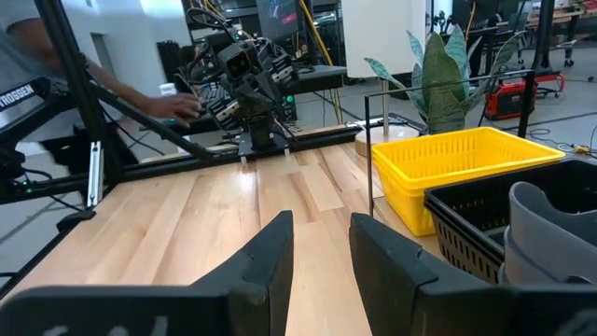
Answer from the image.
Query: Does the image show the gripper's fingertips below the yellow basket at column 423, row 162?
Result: Yes
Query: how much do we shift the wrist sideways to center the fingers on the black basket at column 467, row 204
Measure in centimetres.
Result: 14.3 cm to the right
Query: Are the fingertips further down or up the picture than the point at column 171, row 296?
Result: Up
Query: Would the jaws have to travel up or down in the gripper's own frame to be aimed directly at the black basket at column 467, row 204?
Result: Down
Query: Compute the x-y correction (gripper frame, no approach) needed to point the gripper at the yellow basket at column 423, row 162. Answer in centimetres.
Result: 14.9 cm to the right, 6.9 cm down
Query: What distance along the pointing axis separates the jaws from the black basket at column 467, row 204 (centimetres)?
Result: Roughly 14.5 cm
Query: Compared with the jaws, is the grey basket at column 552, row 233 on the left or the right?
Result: Right
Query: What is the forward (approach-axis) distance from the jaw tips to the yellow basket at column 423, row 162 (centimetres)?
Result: Roughly 26.2 cm
